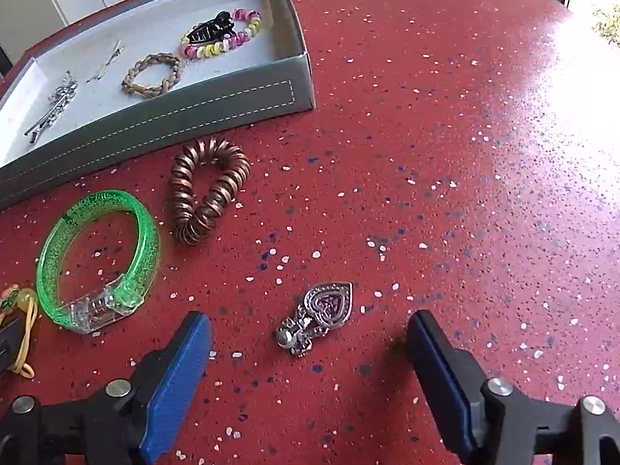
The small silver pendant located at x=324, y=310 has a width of 0.015 metres.
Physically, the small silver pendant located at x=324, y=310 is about 0.035 metres in length.
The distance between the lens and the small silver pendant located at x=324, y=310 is 0.129 metres.
